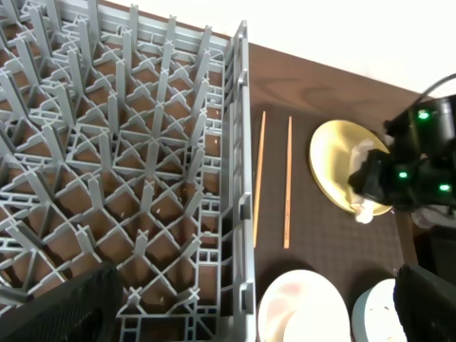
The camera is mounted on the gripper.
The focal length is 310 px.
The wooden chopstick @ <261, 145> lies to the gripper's right.
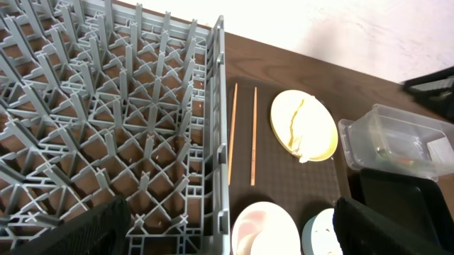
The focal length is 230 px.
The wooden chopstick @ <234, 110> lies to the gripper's right.
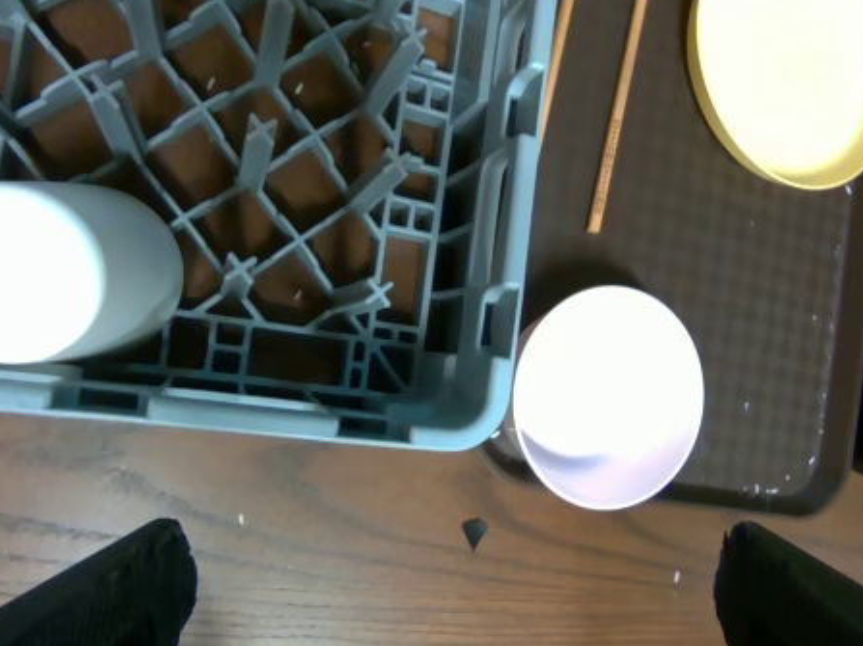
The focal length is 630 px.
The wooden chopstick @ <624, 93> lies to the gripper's right.
